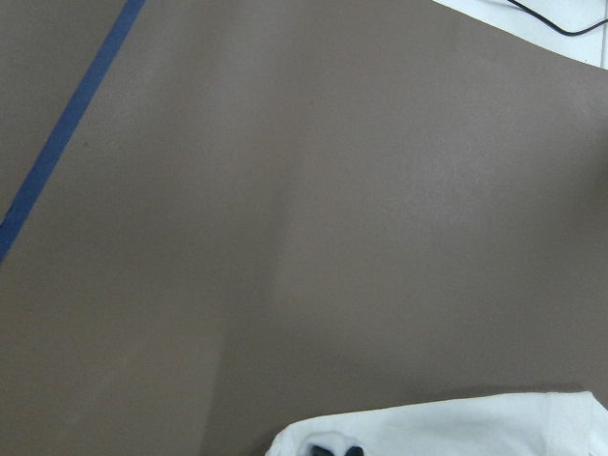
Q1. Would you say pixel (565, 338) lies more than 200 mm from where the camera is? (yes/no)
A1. Yes.

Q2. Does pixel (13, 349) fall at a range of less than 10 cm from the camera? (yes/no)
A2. No.

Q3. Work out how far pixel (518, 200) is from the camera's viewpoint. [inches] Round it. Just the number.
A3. 11

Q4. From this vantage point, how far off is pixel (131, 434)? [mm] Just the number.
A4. 206

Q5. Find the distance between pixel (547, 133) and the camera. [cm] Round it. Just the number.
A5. 31

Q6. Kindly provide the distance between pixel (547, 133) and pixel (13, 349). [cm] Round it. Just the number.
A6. 34

